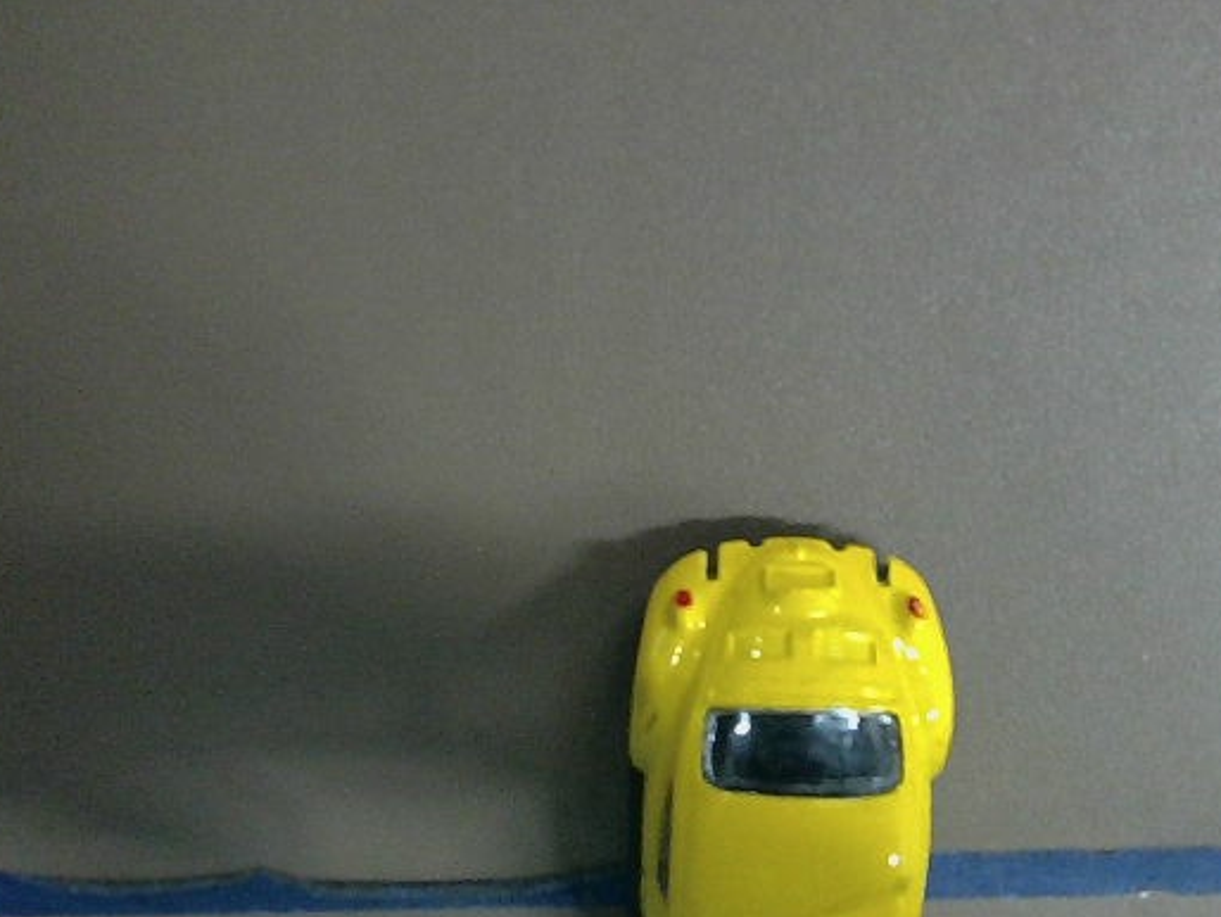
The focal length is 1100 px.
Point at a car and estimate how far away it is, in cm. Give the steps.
Position in the image: (794, 697)
Endpoints: (643, 829), (930, 840)
Apparent size = sqrt((930 - 643)**2 + (840 - 829)**2) = 287 px
Physical size ~ 4.0 cm
Distance = focal length * physical size / apparent size = 1100 * 4.0 / 287 = 15.3 cm
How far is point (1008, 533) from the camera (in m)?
0.168
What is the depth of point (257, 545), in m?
0.169
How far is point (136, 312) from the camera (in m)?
0.157
